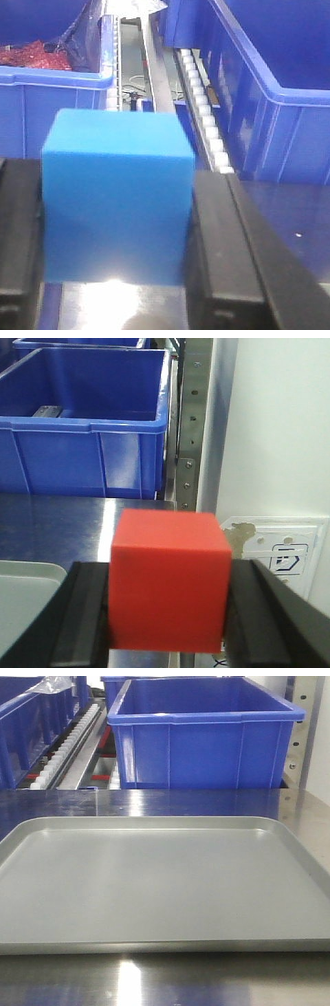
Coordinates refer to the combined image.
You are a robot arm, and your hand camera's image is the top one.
> Need depth of the plain matte bright blue block at pixel [117, 204] from the camera.
10.1 cm
> Compared to 5 cm, is the plain matte bright blue block at pixel [117, 204] wider?
No
